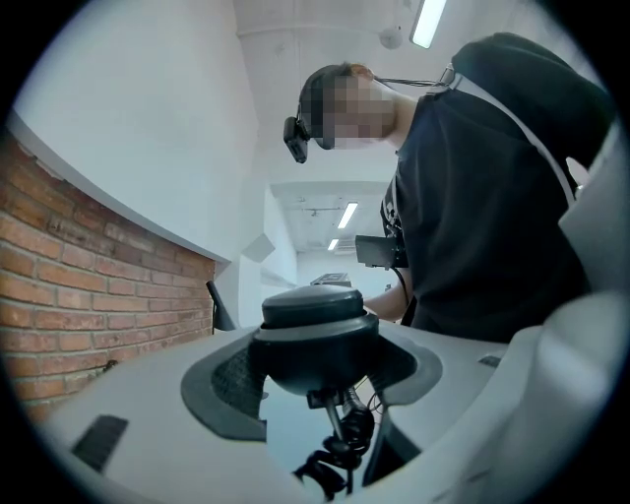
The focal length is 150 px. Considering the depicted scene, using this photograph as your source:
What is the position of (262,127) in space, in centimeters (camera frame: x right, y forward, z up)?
(-61.9, 143.6, 146.9)

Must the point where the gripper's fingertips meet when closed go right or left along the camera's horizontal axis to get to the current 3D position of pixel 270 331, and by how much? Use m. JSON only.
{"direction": "left", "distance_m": 0.035}

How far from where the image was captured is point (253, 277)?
1115 mm

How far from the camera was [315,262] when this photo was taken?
489.1 cm

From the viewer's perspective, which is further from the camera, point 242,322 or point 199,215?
point 242,322

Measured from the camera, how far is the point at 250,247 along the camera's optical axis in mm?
979

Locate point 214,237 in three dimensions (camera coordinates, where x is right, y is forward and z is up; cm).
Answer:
(-53.0, 70.4, 6.3)

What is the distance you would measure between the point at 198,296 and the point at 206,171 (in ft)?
2.193

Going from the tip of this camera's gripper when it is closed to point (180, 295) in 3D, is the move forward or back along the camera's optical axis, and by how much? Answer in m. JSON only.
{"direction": "forward", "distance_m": 0.446}

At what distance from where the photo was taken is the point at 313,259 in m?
4.914

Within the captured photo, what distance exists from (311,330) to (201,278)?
3.038ft

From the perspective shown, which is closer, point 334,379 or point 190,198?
point 334,379

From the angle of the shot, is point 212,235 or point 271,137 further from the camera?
point 271,137

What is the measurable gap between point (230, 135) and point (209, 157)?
1.226 ft

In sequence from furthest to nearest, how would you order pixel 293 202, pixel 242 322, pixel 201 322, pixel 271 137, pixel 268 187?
1. pixel 293 202
2. pixel 271 137
3. pixel 268 187
4. pixel 242 322
5. pixel 201 322

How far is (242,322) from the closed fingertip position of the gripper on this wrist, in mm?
954

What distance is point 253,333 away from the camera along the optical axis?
0.087 meters

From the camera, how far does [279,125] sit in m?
1.454

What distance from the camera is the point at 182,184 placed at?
454mm

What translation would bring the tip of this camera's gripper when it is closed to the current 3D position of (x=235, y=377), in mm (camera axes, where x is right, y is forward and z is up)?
(-52, -48, -18)

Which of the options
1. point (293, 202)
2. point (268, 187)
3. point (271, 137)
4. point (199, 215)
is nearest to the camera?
point (199, 215)

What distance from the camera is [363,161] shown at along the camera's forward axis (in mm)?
1289

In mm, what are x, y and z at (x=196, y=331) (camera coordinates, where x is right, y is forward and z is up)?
(-633, 619, -441)

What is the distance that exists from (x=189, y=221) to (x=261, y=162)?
3.300 ft

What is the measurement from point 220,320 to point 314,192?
1.259m

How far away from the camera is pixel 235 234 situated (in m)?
0.954

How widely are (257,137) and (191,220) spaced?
140.5cm
